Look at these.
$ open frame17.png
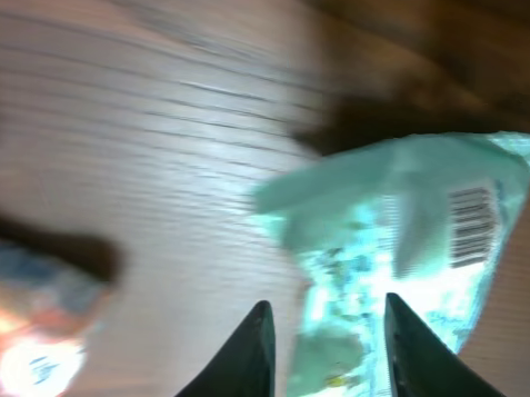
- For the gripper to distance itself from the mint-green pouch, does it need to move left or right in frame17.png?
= left
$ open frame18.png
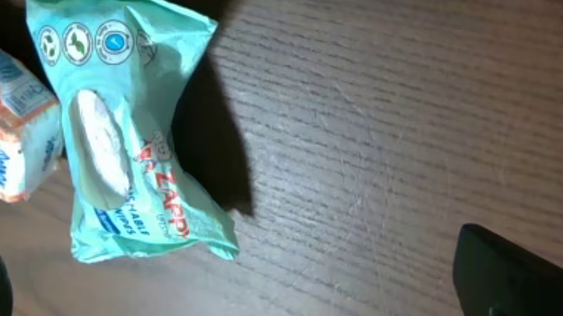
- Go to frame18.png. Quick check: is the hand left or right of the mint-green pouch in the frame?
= right
